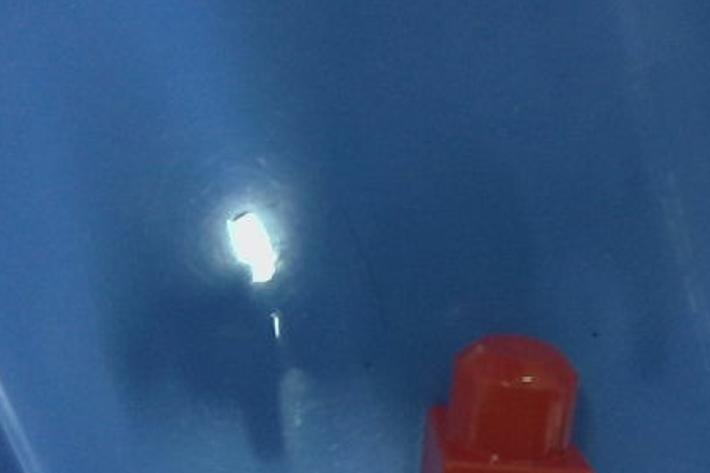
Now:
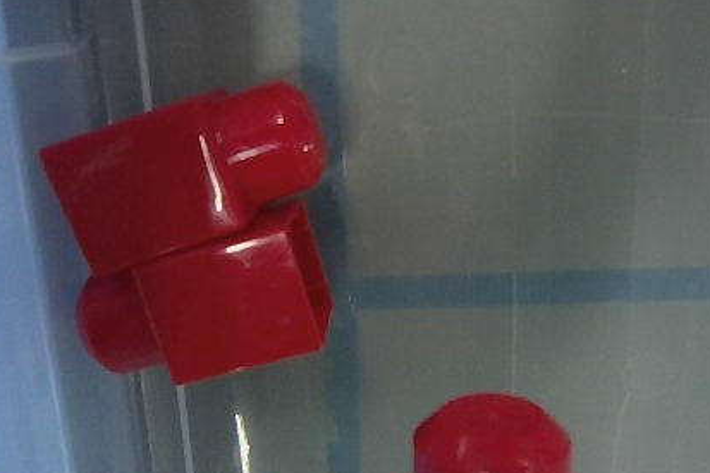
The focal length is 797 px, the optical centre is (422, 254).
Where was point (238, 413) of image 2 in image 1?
out of view
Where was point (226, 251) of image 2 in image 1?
out of view
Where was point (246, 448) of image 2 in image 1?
out of view
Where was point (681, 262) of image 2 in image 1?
out of view
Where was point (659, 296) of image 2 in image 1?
out of view
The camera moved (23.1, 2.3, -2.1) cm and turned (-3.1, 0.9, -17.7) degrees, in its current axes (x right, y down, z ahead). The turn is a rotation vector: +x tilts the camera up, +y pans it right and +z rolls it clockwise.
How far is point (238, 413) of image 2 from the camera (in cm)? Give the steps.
Same point in image 1: out of view, so can't triangulate
Depth by eye ≈ 23.1 cm
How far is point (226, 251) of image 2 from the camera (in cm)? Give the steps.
Same point in image 1: out of view, so can't triangulate
Depth by eye ≈ 18.0 cm
